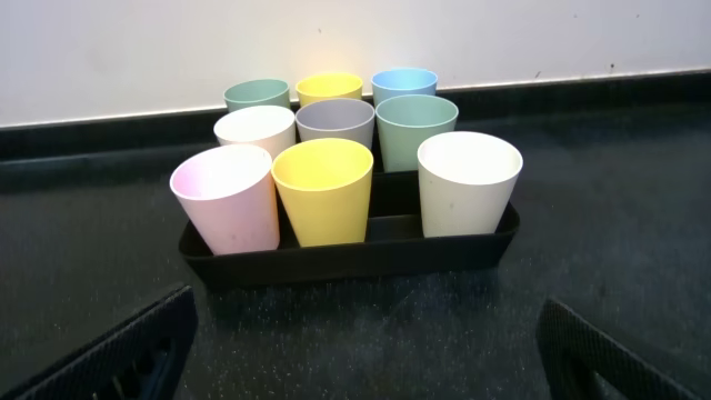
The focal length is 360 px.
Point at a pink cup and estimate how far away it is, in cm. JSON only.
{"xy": [220, 181], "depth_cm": 29.8}
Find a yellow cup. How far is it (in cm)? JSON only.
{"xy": [322, 168], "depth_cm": 30.3}
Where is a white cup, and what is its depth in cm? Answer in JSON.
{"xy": [470, 162], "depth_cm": 28.8}
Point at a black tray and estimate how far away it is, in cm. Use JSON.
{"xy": [396, 253], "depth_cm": 27.1}
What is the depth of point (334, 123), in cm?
36.5
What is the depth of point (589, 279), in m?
0.273
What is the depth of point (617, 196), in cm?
35.4
